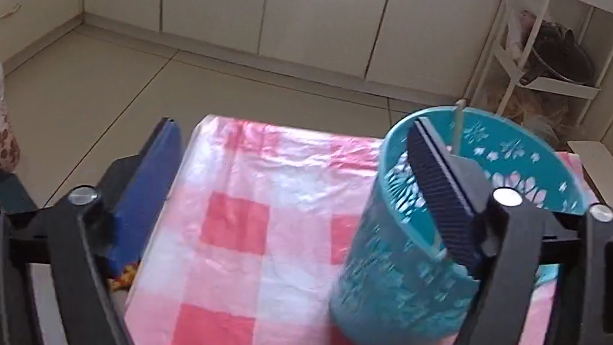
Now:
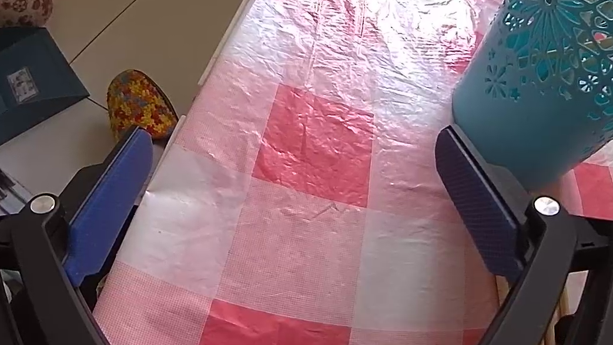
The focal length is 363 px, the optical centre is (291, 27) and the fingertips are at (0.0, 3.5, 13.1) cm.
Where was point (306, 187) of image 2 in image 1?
out of view
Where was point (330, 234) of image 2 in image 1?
out of view
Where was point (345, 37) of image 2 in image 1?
[235, 254]
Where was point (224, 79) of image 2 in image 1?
[141, 303]
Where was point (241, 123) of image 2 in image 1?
[155, 334]
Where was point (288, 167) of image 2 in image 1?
out of view
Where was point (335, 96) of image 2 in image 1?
[224, 308]
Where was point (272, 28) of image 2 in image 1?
[175, 257]
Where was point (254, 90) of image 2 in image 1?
[162, 310]
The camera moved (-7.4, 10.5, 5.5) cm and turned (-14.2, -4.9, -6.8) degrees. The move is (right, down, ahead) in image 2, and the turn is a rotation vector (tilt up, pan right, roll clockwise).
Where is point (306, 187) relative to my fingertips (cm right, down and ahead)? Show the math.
Same point in image 1: out of view, so can't triangulate
Estimated depth ≈ 15.1 cm
Right of the camera ≈ 0.6 cm
Down from the camera ≈ 7.2 cm
Offset = (right, down, depth) - fingertips = (0.6, 7.2, 15.1) - (0.0, 3.5, 13.1) = (0.6, 3.7, 2.0) cm
Between the fingers? no
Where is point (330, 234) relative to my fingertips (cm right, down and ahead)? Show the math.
Same point in image 1: out of view, so can't triangulate
Estimated depth ≈ 13.6 cm
Right of the camera ≈ 1.6 cm
Down from the camera ≈ 8.8 cm
Offset = (right, down, depth) - fingertips = (1.6, 8.8, 13.6) - (0.0, 3.5, 13.1) = (1.6, 5.3, 0.5) cm
Between the fingers? no
